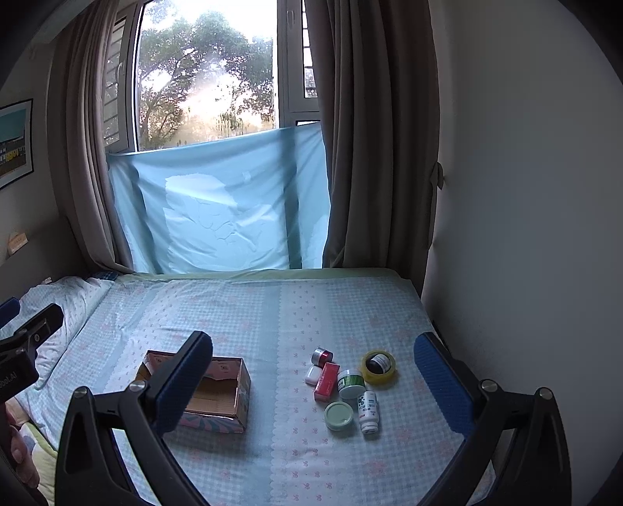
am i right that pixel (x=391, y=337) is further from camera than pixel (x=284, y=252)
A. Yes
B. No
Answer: B. No
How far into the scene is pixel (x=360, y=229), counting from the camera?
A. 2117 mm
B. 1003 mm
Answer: B. 1003 mm
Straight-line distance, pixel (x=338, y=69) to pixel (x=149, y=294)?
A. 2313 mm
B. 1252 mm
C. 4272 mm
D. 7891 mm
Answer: B. 1252 mm
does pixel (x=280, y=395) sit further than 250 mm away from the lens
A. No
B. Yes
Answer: B. Yes
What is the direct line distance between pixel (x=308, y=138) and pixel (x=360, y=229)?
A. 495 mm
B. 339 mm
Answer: A. 495 mm
